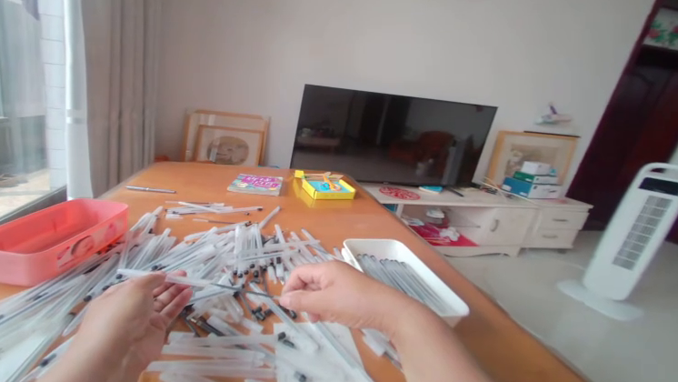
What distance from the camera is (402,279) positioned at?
0.540 m

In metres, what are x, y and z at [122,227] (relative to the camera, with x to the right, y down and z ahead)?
(-0.434, 0.096, 0.554)

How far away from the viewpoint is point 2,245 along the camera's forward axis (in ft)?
1.434

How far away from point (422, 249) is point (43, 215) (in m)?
0.774

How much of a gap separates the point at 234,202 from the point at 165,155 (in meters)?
1.206

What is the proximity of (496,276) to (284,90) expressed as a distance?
2082 mm

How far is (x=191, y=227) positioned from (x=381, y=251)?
1.372 feet

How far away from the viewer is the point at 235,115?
165.1 centimetres

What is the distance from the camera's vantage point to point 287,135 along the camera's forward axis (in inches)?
65.97

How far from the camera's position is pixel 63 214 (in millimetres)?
542

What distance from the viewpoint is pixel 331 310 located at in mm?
335

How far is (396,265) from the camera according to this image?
22.76 inches

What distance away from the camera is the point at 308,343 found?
0.423 metres

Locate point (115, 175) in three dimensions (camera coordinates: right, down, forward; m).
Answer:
(-0.939, -0.082, 1.100)

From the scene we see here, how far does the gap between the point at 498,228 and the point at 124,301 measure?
7.944 ft

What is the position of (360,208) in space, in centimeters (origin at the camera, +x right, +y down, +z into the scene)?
(5.6, 5.8, 93.5)

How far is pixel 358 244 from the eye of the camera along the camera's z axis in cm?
61.5
